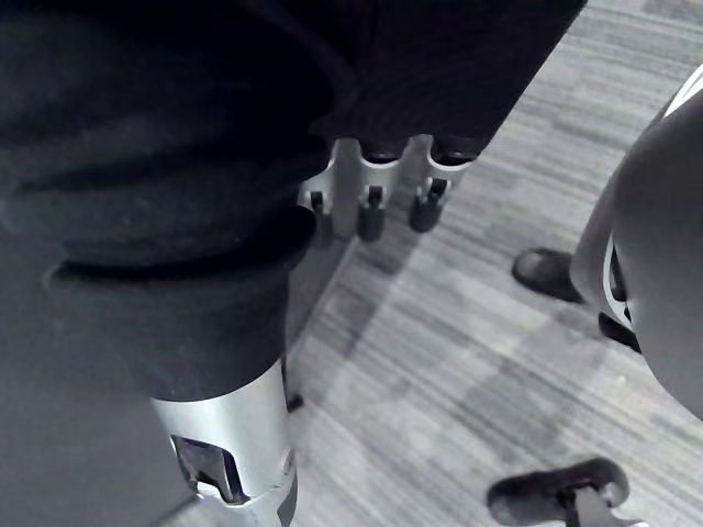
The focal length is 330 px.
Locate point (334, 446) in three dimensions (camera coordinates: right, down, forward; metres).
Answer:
(-0.015, 0.331, 0.646)

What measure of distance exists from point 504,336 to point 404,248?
0.226 m

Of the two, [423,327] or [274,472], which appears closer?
[274,472]

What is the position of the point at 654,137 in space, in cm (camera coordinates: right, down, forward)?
(11.7, -5.2, 12.4)

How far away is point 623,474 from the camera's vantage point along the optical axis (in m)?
0.472

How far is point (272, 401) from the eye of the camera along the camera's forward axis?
0.077 meters

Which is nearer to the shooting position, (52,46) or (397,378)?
(52,46)

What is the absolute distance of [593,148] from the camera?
0.522 m

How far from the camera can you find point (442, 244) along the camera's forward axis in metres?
0.597

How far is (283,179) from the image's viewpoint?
2.25 inches

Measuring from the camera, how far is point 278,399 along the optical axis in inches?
3.15

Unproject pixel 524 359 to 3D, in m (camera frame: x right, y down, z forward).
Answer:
(0.293, 0.134, 0.535)

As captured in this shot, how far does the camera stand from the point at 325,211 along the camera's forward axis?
0.146 meters

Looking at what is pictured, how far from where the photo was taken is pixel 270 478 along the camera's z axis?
0.082m

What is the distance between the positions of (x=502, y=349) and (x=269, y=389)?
1.832ft

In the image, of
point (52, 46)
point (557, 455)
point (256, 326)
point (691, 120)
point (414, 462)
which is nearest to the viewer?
point (52, 46)

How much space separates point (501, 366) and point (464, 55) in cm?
57.1

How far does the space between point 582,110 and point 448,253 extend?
1.002 ft

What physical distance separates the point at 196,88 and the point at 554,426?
63.5cm

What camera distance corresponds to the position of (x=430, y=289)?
0.600 m

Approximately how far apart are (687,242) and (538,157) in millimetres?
517

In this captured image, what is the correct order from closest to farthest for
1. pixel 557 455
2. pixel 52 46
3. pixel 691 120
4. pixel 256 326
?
1. pixel 52 46
2. pixel 256 326
3. pixel 691 120
4. pixel 557 455

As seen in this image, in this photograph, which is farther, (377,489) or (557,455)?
(377,489)
